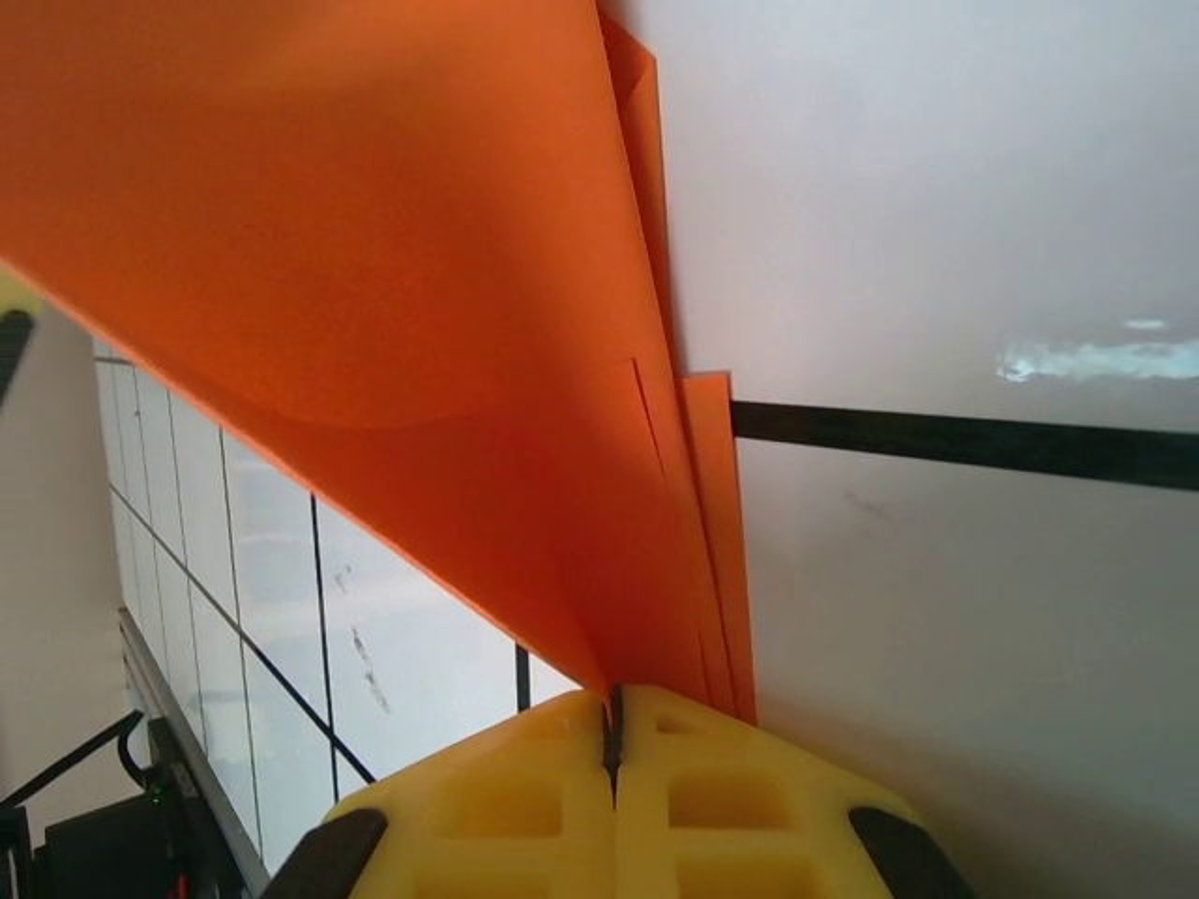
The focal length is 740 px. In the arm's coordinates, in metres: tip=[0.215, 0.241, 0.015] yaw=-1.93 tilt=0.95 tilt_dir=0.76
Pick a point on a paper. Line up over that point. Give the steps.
Paper: at (375, 244)
Where the gripper would land: (657, 713)
Gap right in the picture ~ -0.020 m
Gap up in the picture ~ 0.061 m
Picture right, in the arm's axes = (cos(yaw), sin(yaw)) = (cos(-1.93), sin(-1.93)) = (-0.352, -0.936)
Picture up, in the arm's axes = (-sin(yaw), cos(yaw)) = (0.936, -0.352)
Move = gap right * picture right + gap up * picture up = -0.020 * (-0.352, -0.936) + 0.061 * (0.936, -0.352) = (0.064, -0.003) m
New position = tip + move = (0.215, 0.241) + (0.064, -0.003) = (0.279, 0.238) m
Length of the move = sqrt(0.064**2 + (-0.003)**2) = 0.064 m
Lined up to begin with (within 0.02 m)? 0.064 >= 0.02, so no
